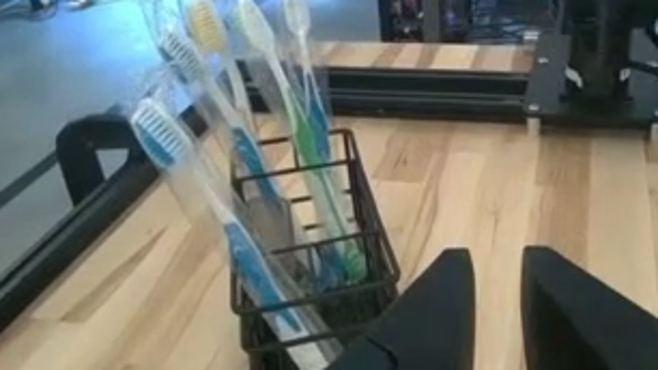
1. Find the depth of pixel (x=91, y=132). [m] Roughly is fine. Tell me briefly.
From the viewpoint of this photo, pixel (x=91, y=132) is 0.63 metres away.
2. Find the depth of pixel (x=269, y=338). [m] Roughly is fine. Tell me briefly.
From the viewpoint of this photo, pixel (x=269, y=338) is 0.35 metres away.
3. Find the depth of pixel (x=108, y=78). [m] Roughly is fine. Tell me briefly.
From the viewpoint of this photo, pixel (x=108, y=78) is 3.08 metres away.
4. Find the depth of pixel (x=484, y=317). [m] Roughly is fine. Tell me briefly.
From the viewpoint of this photo, pixel (x=484, y=317) is 0.42 metres away.
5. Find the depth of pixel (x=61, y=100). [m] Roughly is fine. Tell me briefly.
From the viewpoint of this photo, pixel (x=61, y=100) is 2.96 metres away.
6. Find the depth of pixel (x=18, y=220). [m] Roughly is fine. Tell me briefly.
From the viewpoint of this photo, pixel (x=18, y=220) is 2.22 metres away.
